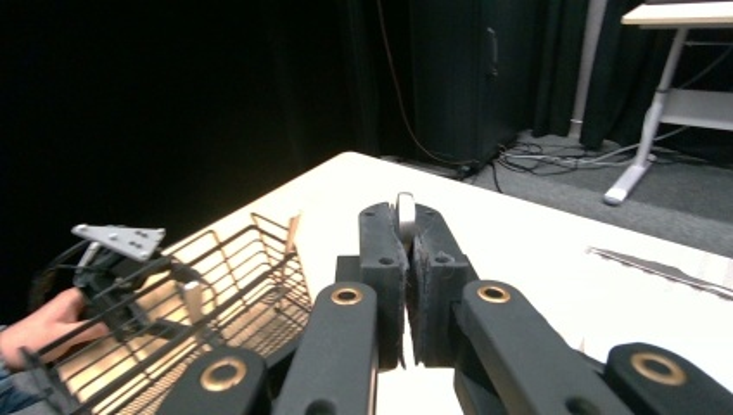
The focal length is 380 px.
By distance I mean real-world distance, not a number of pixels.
Work out how far the spot at (173,208) is from the spot at (490,320).

roughly 1.46 m

Say the depth of the spot at (465,144).

roughly 1.70 m

If I'm looking through this camera, how far away is the spot at (223,166)?

roughly 1.43 m

